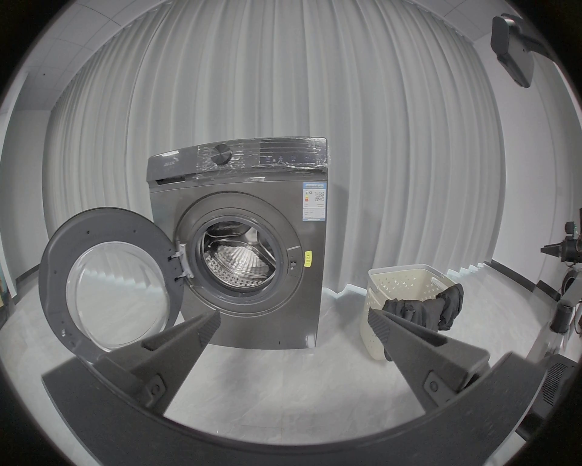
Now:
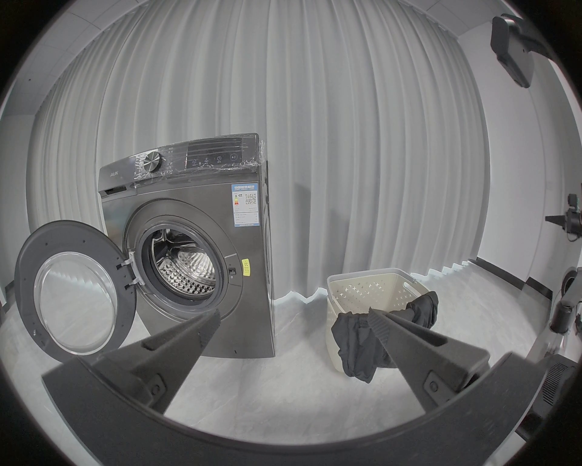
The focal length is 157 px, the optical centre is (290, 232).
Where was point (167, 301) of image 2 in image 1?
[217, 293]
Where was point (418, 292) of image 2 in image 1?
[445, 286]
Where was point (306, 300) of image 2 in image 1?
[337, 295]
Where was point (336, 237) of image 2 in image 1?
[368, 236]
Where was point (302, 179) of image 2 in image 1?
[339, 180]
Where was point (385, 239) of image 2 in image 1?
[411, 239]
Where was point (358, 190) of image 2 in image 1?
[390, 192]
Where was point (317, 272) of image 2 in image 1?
[347, 269]
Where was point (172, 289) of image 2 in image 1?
[222, 282]
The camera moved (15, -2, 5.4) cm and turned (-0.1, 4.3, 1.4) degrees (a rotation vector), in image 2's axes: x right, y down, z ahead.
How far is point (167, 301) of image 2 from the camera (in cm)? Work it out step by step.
Same point in image 1: (217, 293)
Lens distortion: too large to triangulate
Depth by eye ~ 46.6 cm
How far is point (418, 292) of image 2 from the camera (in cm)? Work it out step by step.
Same point in image 1: (445, 286)
Lens distortion: too large to triangulate
Depth by eye ~ 51.2 cm
